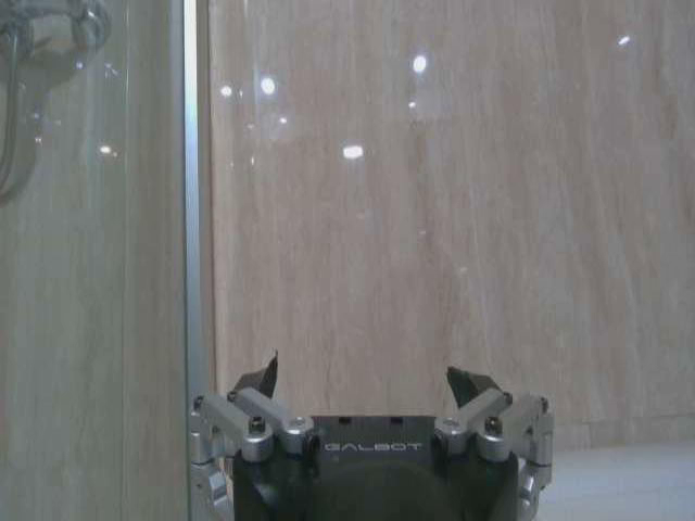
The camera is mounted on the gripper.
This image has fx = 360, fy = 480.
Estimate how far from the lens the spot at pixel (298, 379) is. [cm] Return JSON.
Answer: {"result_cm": 55.8}
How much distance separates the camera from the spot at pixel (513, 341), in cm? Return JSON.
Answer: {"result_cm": 54.0}
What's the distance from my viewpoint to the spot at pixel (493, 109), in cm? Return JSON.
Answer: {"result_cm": 59.7}
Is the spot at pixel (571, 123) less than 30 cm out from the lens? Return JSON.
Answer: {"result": false}
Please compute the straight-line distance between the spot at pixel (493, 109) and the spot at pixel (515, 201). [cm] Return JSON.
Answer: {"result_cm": 12.8}
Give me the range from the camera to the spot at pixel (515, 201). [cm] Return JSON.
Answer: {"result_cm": 57.0}
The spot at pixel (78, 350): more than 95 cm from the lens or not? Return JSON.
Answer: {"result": false}
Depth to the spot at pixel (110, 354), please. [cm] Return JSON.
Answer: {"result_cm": 54.1}
